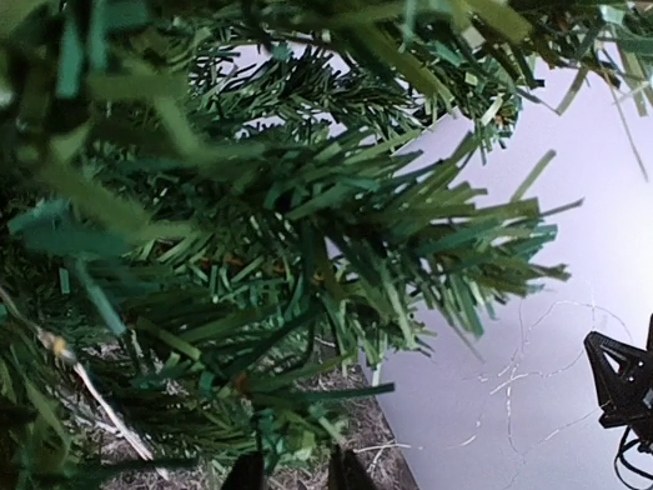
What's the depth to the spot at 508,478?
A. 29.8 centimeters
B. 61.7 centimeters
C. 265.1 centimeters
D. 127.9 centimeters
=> B
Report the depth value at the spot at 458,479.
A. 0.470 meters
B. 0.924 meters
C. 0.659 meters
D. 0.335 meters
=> C
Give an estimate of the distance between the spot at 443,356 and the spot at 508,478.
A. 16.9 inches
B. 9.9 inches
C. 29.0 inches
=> B
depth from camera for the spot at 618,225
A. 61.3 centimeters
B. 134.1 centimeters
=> A
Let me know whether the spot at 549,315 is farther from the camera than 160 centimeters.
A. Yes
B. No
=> B
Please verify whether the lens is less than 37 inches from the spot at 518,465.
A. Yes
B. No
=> A
